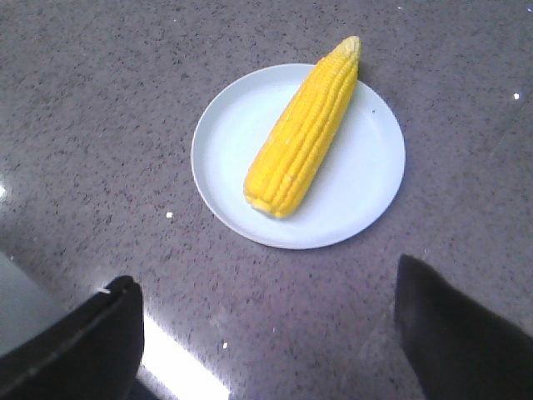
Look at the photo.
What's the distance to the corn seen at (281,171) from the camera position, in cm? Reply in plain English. I'd estimate 31.8 centimeters.
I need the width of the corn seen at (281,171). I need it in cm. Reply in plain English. Maybe 4.6 centimeters.
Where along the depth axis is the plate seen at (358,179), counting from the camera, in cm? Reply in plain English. It's 36.1 centimeters away.
